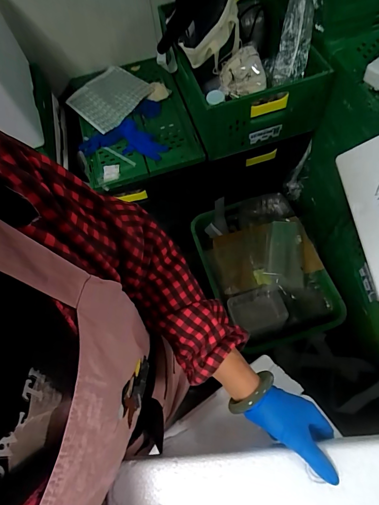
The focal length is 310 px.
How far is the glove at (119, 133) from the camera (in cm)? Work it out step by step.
Endpoints: (78, 148), (167, 148)
Physical size ≈ 28.4 cm
Size in the image = 167 − 78 = 89 px
Depth = focal length × physical size / size in the image = 310 × 28.4 / 89 = 98.9 cm
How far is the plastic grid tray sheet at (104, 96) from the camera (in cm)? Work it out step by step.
Endpoints: (131, 73), (85, 120)
Physical size ≈ 22.0 cm
Size in the image = √((131 − 85)² + (120 − 73)²) = 66 px
Depth = focal length × physical size / size in the image = 310 × 22.0 / 66 = 103.3 cm
